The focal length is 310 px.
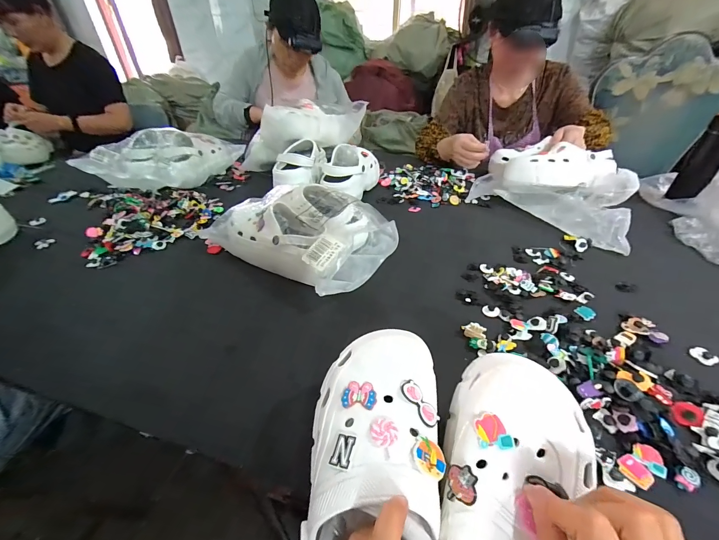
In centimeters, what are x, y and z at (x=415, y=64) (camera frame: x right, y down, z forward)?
(43.8, -160.4, 243.3)

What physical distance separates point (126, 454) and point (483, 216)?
1128 millimetres

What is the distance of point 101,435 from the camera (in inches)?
30.53

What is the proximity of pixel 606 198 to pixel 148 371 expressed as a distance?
114.1 centimetres

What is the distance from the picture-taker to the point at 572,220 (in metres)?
0.661

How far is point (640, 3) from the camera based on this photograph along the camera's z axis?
6.014ft

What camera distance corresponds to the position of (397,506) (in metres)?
0.198

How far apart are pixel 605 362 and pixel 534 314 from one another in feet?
0.348

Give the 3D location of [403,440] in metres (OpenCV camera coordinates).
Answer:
(0.034, 0.134, 0.244)

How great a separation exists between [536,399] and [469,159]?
685mm

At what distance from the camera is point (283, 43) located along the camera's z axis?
102.5 centimetres

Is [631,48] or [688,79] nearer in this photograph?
[688,79]

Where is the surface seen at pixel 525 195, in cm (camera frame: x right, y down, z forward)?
(38.3, -17.3, 72.0)

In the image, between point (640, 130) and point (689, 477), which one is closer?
point (689, 477)

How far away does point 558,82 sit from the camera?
93.4cm

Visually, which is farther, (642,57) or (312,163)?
(642,57)

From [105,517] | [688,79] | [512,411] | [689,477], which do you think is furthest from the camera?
[688,79]

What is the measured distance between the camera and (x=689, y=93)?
1084mm

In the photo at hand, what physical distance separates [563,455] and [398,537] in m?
0.146

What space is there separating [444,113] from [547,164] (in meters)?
0.441

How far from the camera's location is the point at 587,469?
242 millimetres

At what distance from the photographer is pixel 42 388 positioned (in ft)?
1.949

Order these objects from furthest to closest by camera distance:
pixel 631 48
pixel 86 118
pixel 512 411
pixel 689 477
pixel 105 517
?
pixel 631 48 → pixel 86 118 → pixel 105 517 → pixel 689 477 → pixel 512 411
